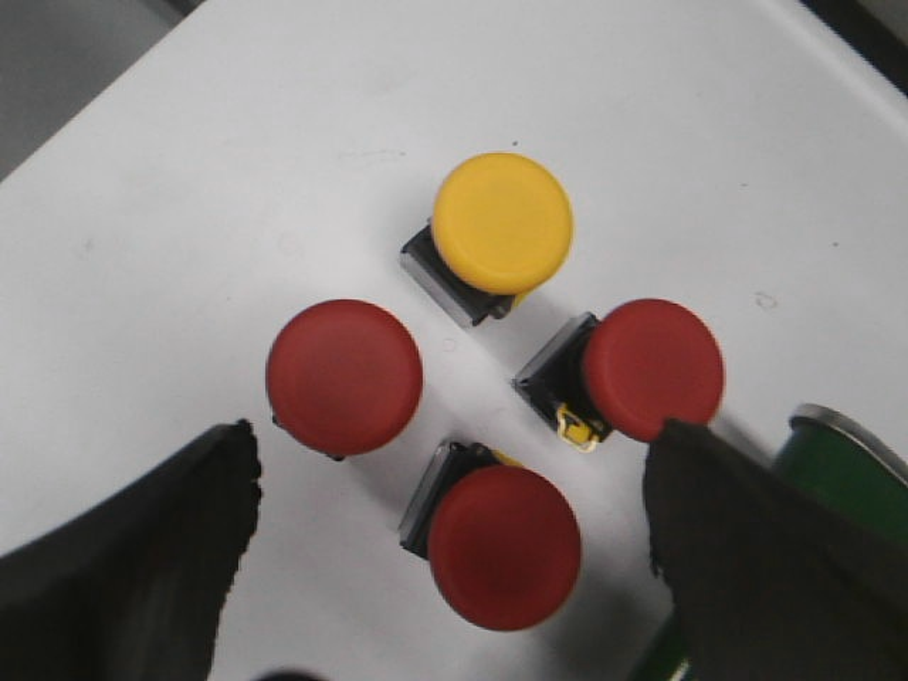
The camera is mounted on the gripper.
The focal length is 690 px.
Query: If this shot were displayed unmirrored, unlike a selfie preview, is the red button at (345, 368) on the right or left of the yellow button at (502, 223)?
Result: left
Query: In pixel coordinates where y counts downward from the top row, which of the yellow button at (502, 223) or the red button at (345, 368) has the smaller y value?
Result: the yellow button
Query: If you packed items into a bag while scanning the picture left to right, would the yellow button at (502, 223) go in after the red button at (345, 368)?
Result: yes
